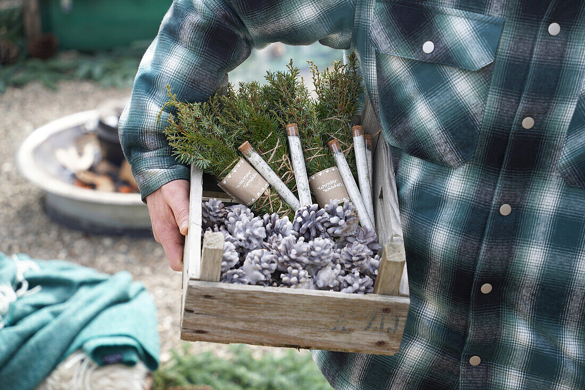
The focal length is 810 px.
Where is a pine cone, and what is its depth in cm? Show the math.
Position in the image: (320, 254)
Opposite edges: (309, 273), (329, 238)
Size in pixels = √((329 − 309)² + (273 − 238)²) = 40 px
Actual size ≈ 5.2 cm
Distance = focal length × actual size ÷ size in pixels = 810 × 5.2 ÷ 40 = 105.3 cm
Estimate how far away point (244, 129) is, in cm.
122.7
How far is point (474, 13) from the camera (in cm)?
108.3
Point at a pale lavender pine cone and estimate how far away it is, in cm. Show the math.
Position in the image: (291, 252)
Opposite edges: (276, 259), (308, 246)
Size in pixels = √((308 − 276)² + (259 − 246)²) = 35 px
Actual size ≈ 4.4 cm
Distance = focal length × actual size ÷ size in pixels = 810 × 4.4 ÷ 35 = 101.8 cm
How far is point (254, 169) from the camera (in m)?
1.20
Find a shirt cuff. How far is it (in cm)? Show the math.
Position in the image: (157, 174)
Opposite edges: (135, 179), (187, 167)
Size in pixels = √((187 − 135)² + (179 − 167)²) = 53 px
Actual size ≈ 8.1 cm
Distance = focal length × actual size ÷ size in pixels = 810 × 8.1 ÷ 53 = 123.8 cm
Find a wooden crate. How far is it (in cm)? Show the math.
Position in the image: (294, 304)
Opposite edges: (182, 306), (405, 279)
Size in pixels = √((405 − 182)² + (306 − 279)²) = 225 px
Actual size ≈ 28.0 cm
Distance = focal length × actual size ÷ size in pixels = 810 × 28.0 ÷ 225 = 100.8 cm
